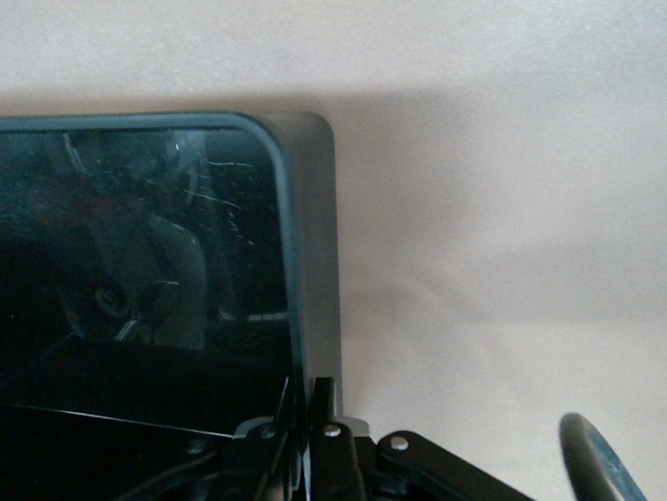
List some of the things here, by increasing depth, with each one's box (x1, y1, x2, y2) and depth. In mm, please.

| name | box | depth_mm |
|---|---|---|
| dark gray ring | [560, 413, 646, 501] | 158 |
| black glossy box | [0, 113, 341, 493] | 235 |

